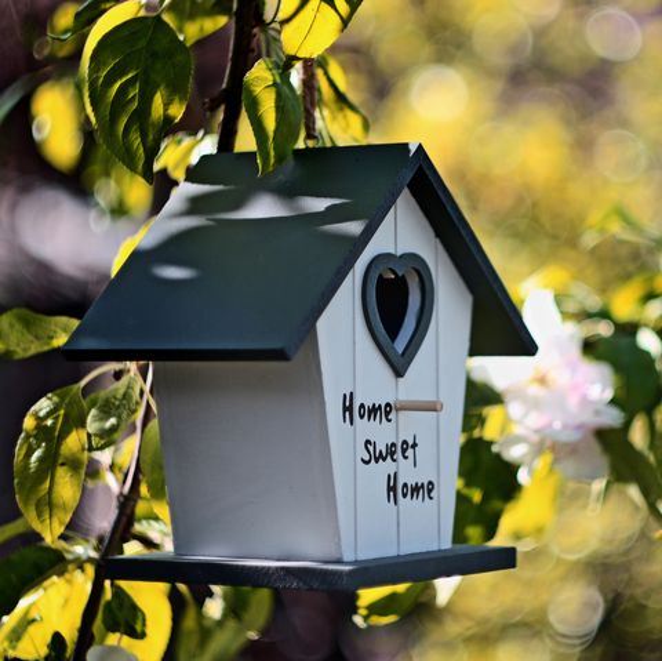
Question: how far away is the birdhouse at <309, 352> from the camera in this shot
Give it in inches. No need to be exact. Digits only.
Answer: 39

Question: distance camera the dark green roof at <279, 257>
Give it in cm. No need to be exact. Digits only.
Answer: 100

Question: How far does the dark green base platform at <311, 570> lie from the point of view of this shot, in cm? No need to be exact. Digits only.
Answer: 97

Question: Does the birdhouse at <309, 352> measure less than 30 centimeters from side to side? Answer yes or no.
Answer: yes

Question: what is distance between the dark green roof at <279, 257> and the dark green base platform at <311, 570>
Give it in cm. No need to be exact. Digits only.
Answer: 14

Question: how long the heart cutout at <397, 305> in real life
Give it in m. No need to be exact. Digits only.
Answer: 0.06

